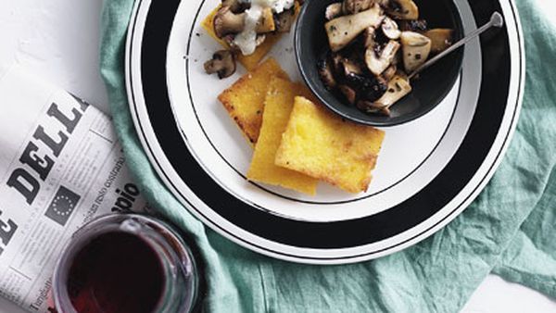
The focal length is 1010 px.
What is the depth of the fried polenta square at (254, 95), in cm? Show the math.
Opposite edges: (233, 119), (287, 76)
Actual size across the view ≈ 4.6 cm
Size in pixels = √((287 - 233)² + (119 - 76)²) = 69 px
Distance from the camera = focal length · actual size / size in pixels = 1010 · 4.6 / 69 = 67.3 cm
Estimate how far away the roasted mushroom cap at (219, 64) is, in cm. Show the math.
Opposite edges: (203, 65), (236, 65)
Actual size across the view ≈ 2.1 cm
Size in pixels = 236 - 203 = 33 px
Distance from the camera = focal length · actual size / size in pixels = 1010 · 2.1 / 33 = 64.3 cm
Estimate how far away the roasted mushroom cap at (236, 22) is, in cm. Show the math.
Opposite edges: (213, 23), (273, 18)
Actual size across the view ≈ 3.8 cm
Size in pixels = √((273 - 213)² + (23 - 18)²) = 60 px
Distance from the camera = focal length · actual size / size in pixels = 1010 · 3.8 / 60 = 64.0 cm
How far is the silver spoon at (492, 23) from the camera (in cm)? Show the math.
Opposite edges: (410, 78), (500, 13)
Actual size across the view ≈ 7.1 cm
Size in pixels = √((500 - 410)² + (78 - 13)²) = 111 px
Distance from the camera = focal length · actual size / size in pixels = 1010 · 7.1 / 111 = 64.6 cm
